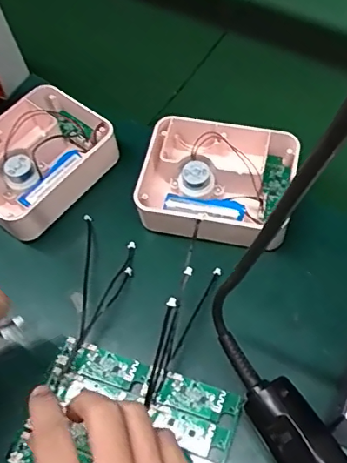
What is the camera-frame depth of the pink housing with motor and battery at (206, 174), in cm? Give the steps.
Edges: (144, 159), (291, 182)
Physical size across the line of sight ≈ 12.9 cm
Size in pixels = √((291 − 144)² + (182 − 159)²) = 149 px
Focal length ≈ 510 px
Distance = focal length × physical size / size in pixels = 510 × 12.9 / 149 = 44.2 cm
